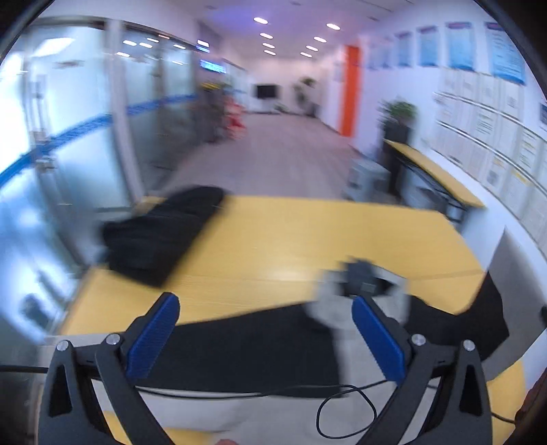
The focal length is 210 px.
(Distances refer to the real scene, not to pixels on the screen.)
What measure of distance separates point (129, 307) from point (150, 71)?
3.03m

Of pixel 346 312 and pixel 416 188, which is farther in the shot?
pixel 416 188

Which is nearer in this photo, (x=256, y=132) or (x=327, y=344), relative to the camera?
(x=327, y=344)

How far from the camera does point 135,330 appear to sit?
7.3 cm

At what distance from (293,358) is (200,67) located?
16.090 feet

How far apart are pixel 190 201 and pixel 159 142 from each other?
8.433 feet

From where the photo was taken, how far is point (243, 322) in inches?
15.79

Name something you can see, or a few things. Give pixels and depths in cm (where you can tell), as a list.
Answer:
- thin black cable (318, 420)
- black bag (161, 233): 50.4 cm
- mat (246, 349): 35.5 cm

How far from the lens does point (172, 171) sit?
10.098 feet

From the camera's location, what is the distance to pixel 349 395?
0.895 feet

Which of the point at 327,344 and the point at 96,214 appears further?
the point at 96,214

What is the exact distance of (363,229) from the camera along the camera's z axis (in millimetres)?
671

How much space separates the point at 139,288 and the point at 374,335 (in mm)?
551

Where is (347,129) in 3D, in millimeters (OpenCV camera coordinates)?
(2160, -2661, 4760)

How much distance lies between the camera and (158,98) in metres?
2.27

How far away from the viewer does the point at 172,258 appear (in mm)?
465

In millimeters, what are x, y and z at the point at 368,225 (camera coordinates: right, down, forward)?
(370, -21, 689)

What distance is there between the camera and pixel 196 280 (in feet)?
1.65
